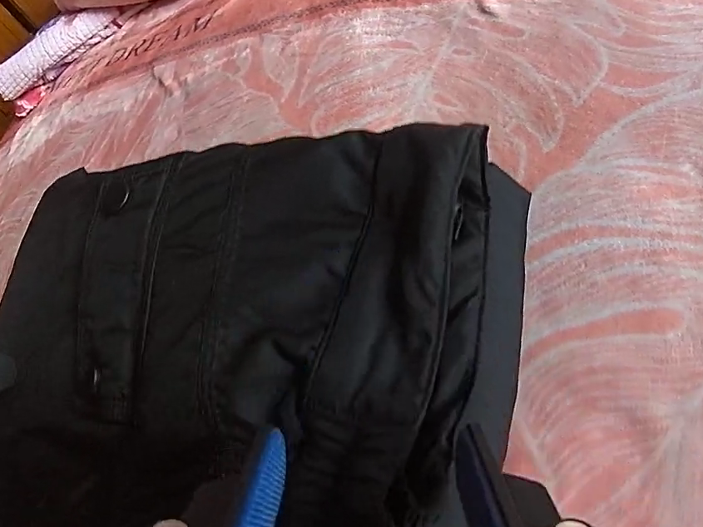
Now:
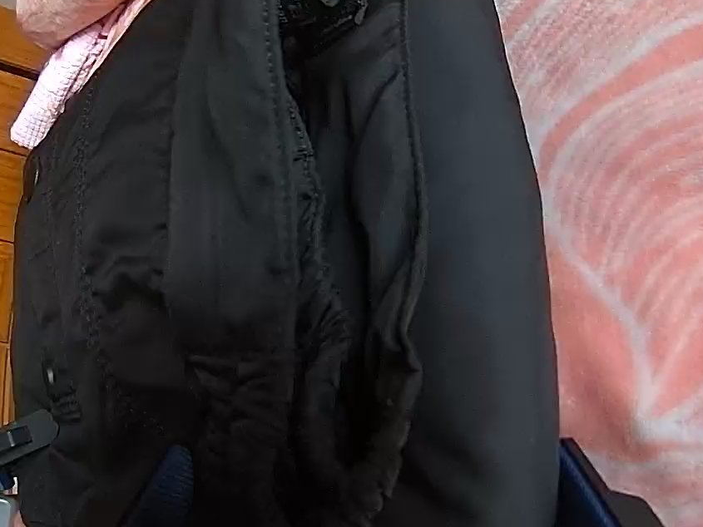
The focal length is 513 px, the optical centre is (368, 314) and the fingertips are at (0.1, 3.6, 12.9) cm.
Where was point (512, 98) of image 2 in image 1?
[521, 318]
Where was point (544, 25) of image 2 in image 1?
[549, 267]
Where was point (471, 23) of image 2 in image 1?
[513, 259]
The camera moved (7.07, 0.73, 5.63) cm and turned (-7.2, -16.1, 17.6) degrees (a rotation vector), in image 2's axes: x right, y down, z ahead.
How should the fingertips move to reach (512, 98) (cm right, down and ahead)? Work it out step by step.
Match in image 1: (521, 318)
Lens distortion: large, but it has little effect on this depth
Without the rotation = (521, 318) rotated by (7.2, 16.1, -17.6) degrees = (681, 172)
Disparity in x = 681 - 512 = 169 px
Pixels from centre = 681 - 368 = 313 px
Depth = (focal length · move right - pixels from centre · move ahead) / disparity = (513 · 7.07 - 313 · 5.63) / 169 = (3626.91 - 1762.19) / 169 = 1864.72 / 169 = 11.0 cm
Right of the camera ≈ 3.4 cm
Down from the camera ≈ -5.2 cm
From the fingertips = (right, down, depth) - fingertips = (3.4, -5.2, 11.0) - (0.1, 3.6, 12.9) = (3.3, -8.8, -1.9) cm
Between the fingers? no
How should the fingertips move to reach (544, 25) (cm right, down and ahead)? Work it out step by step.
Match in image 1: (549, 267)
Lens distortion: too large to triangulate
Depth ≈ 12.6 cm
Right of the camera ≈ 5.2 cm
Down from the camera ≈ -8.5 cm
From the fingertips = (right, down, depth) - fingertips = (5.2, -8.5, 12.6) - (0.1, 3.6, 12.9) = (5.1, -12.1, -0.3) cm
Between the fingers? no
